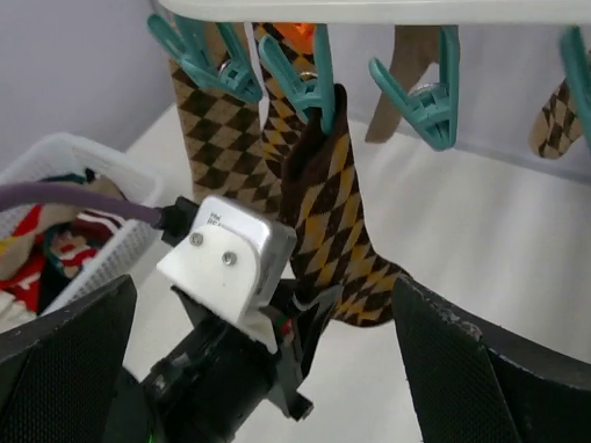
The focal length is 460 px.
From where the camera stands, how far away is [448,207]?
67.4 centimetres

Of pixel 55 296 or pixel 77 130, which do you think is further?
pixel 77 130

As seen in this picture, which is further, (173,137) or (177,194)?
(173,137)

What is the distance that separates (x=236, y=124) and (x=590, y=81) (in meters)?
0.296

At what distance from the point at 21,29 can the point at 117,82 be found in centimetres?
20.7

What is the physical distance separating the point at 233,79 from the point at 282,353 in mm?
162

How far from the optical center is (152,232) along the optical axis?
67.7 cm

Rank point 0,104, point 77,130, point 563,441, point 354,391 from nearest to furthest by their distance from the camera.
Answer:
point 563,441
point 354,391
point 0,104
point 77,130

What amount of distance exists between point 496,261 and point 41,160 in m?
0.696

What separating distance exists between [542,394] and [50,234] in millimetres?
655

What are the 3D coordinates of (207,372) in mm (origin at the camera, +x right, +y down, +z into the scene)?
(-45, 77, 230)

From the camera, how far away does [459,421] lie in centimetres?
9.9

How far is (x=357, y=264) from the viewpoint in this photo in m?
0.362

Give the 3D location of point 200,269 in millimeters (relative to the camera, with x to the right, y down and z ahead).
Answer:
(-42, 21, 198)

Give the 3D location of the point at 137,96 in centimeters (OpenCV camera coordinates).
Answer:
(-31.9, -25.2, 90.2)

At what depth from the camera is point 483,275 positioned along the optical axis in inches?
23.74

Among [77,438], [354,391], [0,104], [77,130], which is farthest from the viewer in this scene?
[77,130]

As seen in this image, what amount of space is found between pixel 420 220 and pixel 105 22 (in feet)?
2.077

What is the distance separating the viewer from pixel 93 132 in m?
0.840

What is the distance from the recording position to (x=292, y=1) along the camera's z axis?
184 millimetres

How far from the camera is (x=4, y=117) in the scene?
68.2 centimetres

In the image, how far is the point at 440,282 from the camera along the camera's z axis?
0.602m

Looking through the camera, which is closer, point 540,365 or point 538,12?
point 540,365
